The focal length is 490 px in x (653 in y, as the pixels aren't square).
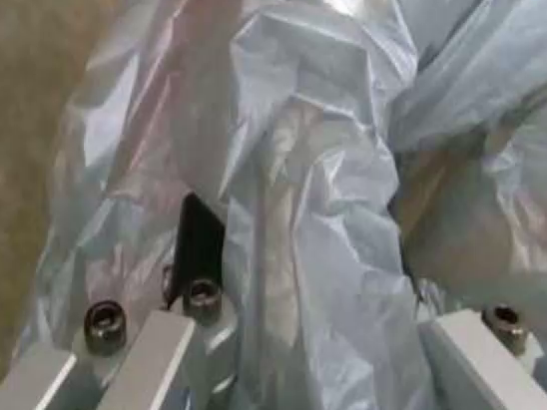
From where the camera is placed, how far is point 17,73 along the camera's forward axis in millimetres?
335

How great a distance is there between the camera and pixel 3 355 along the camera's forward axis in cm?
28.6

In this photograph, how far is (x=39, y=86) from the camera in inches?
13.39

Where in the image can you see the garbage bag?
(347, 115)

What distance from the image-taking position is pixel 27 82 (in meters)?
0.337
